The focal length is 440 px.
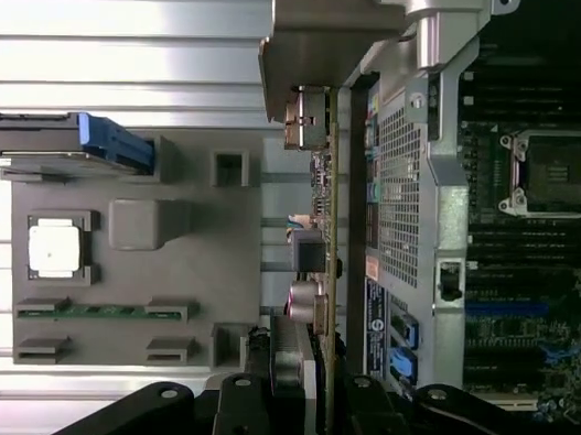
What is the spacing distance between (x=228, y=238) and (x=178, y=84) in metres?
0.144

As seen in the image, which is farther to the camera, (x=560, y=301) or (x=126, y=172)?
(x=560, y=301)

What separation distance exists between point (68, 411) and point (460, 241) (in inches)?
14.53

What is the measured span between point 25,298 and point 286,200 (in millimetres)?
245

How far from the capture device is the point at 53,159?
0.237 m

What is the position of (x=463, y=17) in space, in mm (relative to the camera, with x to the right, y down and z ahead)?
(89, -103, 224)

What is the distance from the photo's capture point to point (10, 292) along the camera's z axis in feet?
1.239

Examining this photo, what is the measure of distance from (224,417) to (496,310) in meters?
0.353

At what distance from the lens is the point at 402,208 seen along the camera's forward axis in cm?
28.0

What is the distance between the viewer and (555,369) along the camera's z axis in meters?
0.386

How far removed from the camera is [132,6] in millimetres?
376

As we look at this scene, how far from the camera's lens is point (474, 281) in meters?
0.380

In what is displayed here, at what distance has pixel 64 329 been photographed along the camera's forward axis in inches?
14.68

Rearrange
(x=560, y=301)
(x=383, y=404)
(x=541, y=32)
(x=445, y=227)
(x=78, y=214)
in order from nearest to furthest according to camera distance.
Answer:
(x=383, y=404) → (x=445, y=227) → (x=541, y=32) → (x=78, y=214) → (x=560, y=301)

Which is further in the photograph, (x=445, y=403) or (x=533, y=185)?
(x=533, y=185)

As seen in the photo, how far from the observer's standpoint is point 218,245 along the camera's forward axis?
38.2 centimetres

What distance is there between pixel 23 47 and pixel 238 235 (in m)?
0.254

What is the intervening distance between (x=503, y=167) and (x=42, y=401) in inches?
18.12

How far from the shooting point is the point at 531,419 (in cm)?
38.2

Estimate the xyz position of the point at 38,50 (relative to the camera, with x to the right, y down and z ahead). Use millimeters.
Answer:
(-224, -149, 375)

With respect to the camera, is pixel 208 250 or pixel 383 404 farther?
pixel 208 250

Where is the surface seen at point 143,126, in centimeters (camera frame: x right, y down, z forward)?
(-13.1, -8.1, 38.1)

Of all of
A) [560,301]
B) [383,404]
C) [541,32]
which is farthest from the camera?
[560,301]
